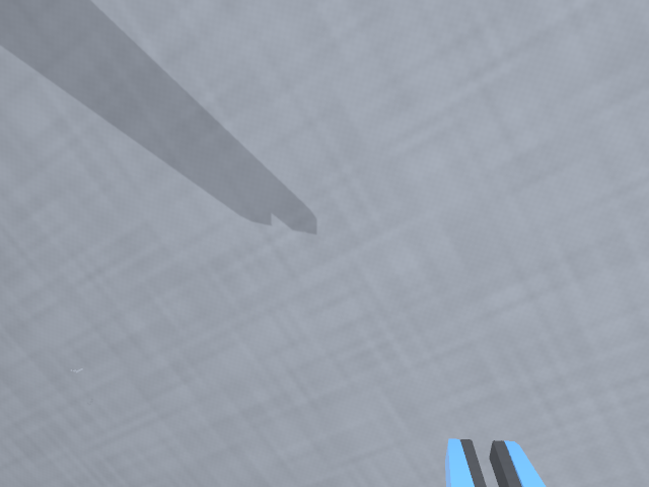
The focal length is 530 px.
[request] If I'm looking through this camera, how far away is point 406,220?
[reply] 10.5 cm from the camera.
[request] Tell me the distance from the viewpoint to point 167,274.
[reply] That's 11.9 cm.
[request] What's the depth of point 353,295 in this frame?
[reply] Its depth is about 11.4 cm.
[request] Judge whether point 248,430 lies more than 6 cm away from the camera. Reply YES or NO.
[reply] YES.
